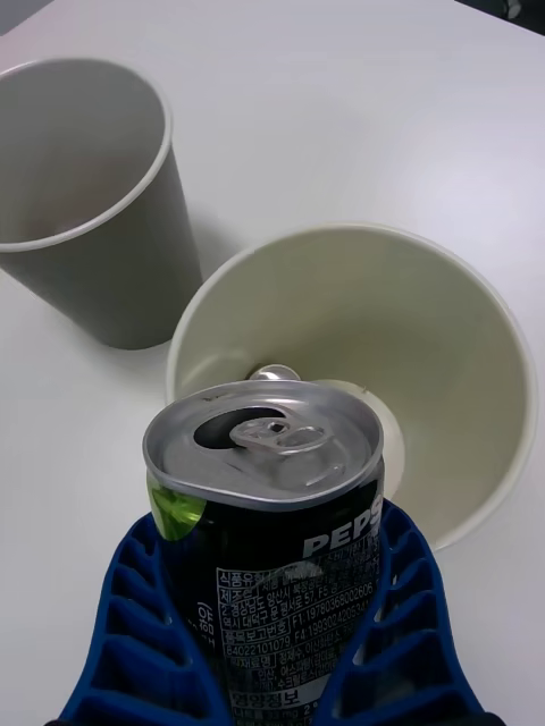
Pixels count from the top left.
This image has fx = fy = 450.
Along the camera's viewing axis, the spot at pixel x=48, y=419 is 0.50 meters out.
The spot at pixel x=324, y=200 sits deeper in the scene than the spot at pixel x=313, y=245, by 0.29 meters.
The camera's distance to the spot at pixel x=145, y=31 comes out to 0.77 meters.
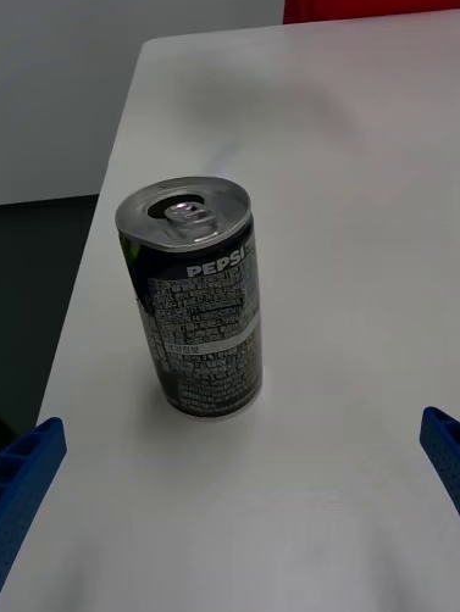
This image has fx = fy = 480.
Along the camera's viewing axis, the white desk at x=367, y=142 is 0.44 meters out.
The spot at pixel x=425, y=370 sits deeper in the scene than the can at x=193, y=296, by 0.06 meters.
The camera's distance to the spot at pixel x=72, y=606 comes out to 0.17 meters.
